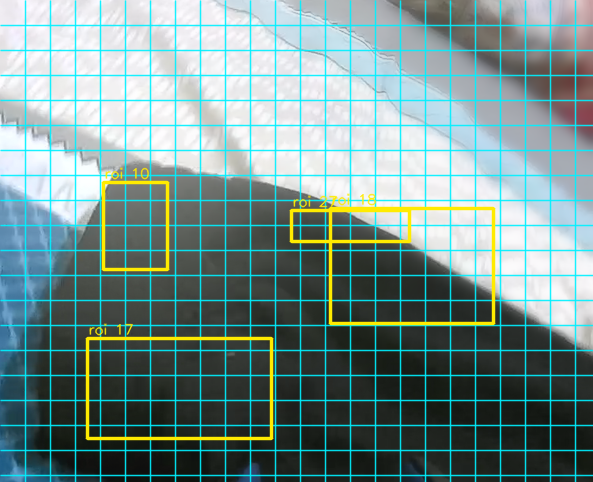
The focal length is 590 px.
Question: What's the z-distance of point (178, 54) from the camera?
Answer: About 33.8 cm from the camera.

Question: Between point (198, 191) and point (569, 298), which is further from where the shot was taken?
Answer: Farther: point (569, 298)

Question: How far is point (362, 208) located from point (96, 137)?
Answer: About 15.1 cm apart.

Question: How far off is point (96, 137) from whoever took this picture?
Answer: Estimated at 26.1 cm.

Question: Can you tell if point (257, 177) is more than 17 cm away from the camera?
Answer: yes

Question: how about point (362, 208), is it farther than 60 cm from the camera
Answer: no

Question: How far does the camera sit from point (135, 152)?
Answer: Close to 26.6 cm.

